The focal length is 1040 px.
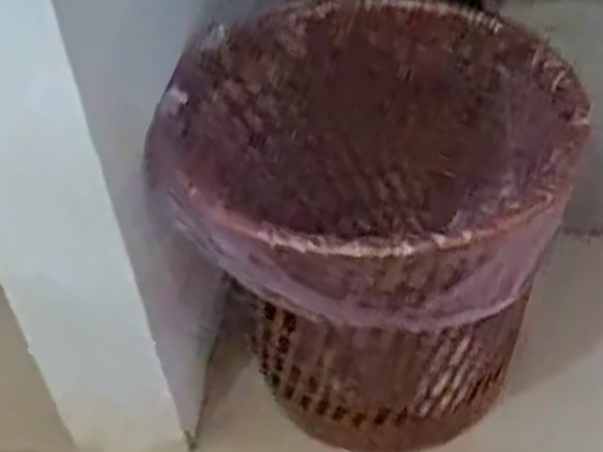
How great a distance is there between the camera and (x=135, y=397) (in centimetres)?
75.3

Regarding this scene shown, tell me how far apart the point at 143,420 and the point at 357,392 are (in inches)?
6.13

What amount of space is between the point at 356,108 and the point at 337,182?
0.086m

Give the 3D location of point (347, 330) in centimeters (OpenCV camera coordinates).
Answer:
(3.0, 6.7, 67.4)

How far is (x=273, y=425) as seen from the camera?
32.60 inches

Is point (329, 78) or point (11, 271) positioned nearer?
point (11, 271)

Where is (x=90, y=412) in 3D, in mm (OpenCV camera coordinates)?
(-147, 132, 764)

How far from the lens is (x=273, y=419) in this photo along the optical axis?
2.718 feet

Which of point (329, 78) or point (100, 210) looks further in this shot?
point (329, 78)

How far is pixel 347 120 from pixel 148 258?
0.238 meters

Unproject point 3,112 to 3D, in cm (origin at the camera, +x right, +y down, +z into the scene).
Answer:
(-15.5, -6.0, 58.3)

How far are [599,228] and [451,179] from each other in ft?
0.625

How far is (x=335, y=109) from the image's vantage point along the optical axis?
83.4 centimetres

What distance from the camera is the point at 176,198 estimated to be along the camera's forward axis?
0.683 metres

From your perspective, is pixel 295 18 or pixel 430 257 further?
pixel 295 18

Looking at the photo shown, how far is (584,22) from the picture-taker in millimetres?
738

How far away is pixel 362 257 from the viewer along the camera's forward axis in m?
0.596

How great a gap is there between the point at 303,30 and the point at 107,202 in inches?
10.62

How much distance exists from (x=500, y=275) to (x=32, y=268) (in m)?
0.289

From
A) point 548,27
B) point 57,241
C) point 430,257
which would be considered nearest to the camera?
point 430,257

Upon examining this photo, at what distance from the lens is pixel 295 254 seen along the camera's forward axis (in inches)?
24.05

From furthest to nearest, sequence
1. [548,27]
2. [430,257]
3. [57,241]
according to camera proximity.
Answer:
[548,27] > [57,241] > [430,257]

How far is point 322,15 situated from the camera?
2.643 ft
